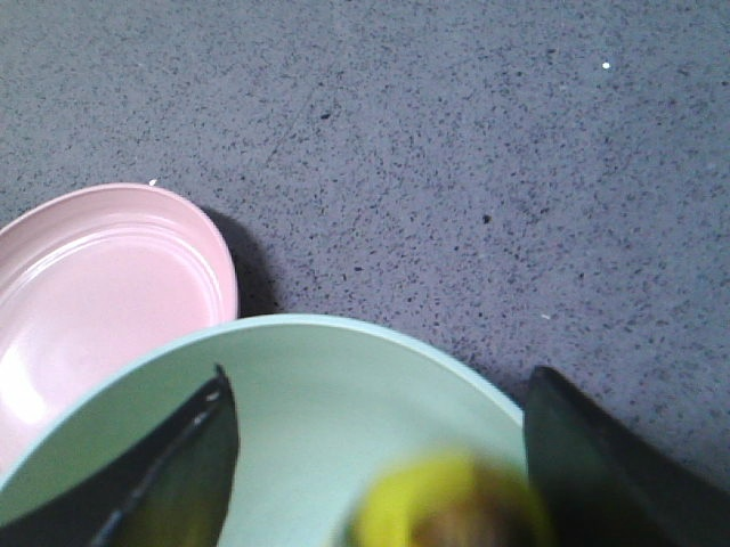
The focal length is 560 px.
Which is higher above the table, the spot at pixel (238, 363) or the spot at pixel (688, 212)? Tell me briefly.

The one that's higher is the spot at pixel (238, 363).

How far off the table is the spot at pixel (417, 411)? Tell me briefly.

Relative to the table, the height of the spot at pixel (417, 411) is 0.062 metres.

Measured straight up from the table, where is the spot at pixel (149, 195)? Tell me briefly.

The spot at pixel (149, 195) is 0.024 metres above the table.

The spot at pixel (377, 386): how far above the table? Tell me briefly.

The spot at pixel (377, 386) is 0.067 metres above the table.

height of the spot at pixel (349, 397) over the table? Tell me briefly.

Relative to the table, the height of the spot at pixel (349, 397) is 0.057 metres.

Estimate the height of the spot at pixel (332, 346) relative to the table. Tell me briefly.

Measured up from the table, the spot at pixel (332, 346) is at 0.085 metres.

